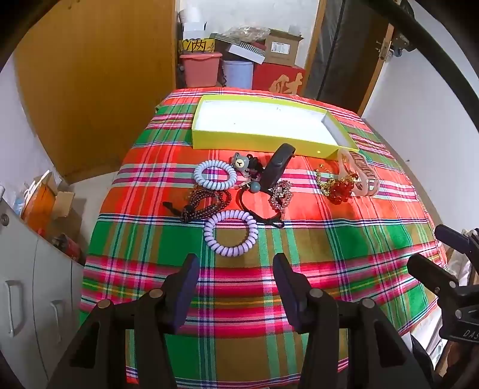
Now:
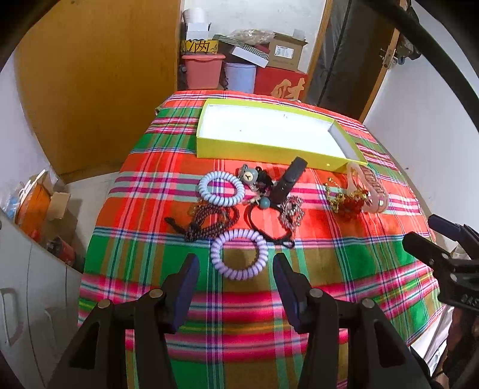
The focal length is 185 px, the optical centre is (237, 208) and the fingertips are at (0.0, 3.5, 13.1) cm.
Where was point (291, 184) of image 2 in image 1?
[279, 167]
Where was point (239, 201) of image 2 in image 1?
[231, 185]
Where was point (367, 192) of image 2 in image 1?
[356, 176]
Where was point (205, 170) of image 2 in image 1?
[200, 159]
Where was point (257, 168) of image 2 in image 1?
[248, 156]
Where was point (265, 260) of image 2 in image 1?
[255, 238]
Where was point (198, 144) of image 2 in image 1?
[194, 137]
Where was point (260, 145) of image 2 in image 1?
[253, 136]
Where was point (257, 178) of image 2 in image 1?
[248, 164]
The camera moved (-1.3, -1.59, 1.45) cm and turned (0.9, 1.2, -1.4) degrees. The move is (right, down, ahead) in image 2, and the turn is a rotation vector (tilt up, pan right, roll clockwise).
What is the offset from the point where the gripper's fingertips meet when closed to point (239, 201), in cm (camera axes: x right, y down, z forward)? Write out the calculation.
In image 1: (231, 185)
Lens distortion: small
With the camera's turn undone = (231, 185) rotated by (-0.9, -1.2, 1.4) degrees = (228, 188)
Parallax in y = 188 - 201 = -13 px
Pixels from centre = 188 - 208 = -20 px
Depth = (focal length × move down - pixels from centre × move ahead) / parallax = (185 × (-1.59) - (-20) × 1.45) / (-13) = (-294.15 - (-29)) / (-13) = -265.15 / (-13) = 20.4 cm
Right of the camera = (x - centre x) × depth / focal length = (239 - 237) × 20.4 / 185 = 0.2 cm
Down from the camera = (y - centre y) × depth / focal length = (201 - 208) × 20.4 / 185 = -0.8 cm
Offset = (right, down, depth) - fingertips = (0.2, -0.8, 20.4) - (0.0, 3.5, 13.1) = (0.2, -4.3, 7.3) cm
Would the fingertips close on that exact spot? no
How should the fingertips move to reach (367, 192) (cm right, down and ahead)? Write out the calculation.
In image 1: (356, 176)
Lens distortion: too large to triangulate
Depth ≈ 20.0 cm
Right of the camera ≈ 17.2 cm
Down from the camera ≈ -2.1 cm
Offset = (right, down, depth) - fingertips = (17.2, -2.1, 20.0) - (0.0, 3.5, 13.1) = (17.2, -5.6, 6.9) cm
Would the fingertips close on that exact spot? no
